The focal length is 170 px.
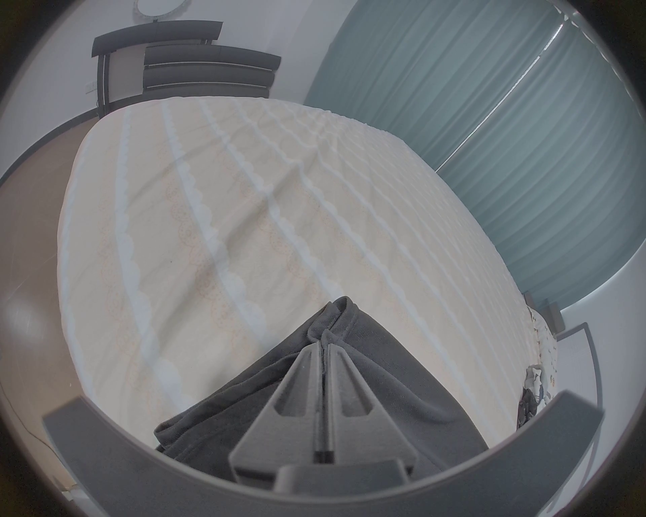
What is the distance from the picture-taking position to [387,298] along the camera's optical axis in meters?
0.197

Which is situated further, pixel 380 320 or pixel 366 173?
pixel 366 173

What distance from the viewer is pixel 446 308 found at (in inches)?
9.60

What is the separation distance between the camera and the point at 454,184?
1114mm

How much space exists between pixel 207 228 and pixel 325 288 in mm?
126

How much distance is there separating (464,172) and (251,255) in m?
1.585

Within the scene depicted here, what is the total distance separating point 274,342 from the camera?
12.4 cm

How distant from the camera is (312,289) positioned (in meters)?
0.162

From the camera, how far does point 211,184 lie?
0.546ft

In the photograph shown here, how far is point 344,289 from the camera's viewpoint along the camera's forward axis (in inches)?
6.98

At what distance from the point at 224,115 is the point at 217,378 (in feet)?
1.349

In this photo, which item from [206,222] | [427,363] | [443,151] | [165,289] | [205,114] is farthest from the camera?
[443,151]

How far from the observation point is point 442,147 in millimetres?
1053

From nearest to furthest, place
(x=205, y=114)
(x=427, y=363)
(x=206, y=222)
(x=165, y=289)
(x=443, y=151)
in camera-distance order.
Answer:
(x=165, y=289) < (x=206, y=222) < (x=427, y=363) < (x=205, y=114) < (x=443, y=151)

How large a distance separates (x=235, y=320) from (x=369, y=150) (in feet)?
1.782

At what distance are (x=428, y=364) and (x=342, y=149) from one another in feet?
1.455

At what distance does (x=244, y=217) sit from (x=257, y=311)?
0.093m

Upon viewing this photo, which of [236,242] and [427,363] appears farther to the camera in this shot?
[427,363]

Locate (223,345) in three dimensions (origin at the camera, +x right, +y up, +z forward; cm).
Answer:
(-7.0, -6.2, 10.6)

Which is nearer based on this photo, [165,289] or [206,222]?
[165,289]

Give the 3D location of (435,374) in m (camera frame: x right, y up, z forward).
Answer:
(0.142, -0.145, 0.170)

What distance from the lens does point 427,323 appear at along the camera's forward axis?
206 millimetres

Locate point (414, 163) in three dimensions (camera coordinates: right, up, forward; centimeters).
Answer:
(42.4, 44.1, 69.2)
